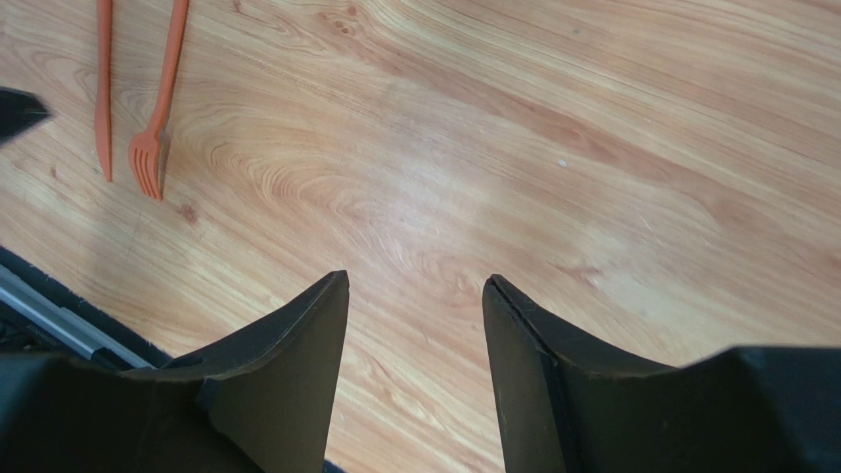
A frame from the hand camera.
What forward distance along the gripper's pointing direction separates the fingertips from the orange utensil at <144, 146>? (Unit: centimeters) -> about 14.3 cm
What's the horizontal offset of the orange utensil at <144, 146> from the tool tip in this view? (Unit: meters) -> left: 0.181 m
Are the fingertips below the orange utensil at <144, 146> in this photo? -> yes
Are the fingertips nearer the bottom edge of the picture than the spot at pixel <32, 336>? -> no
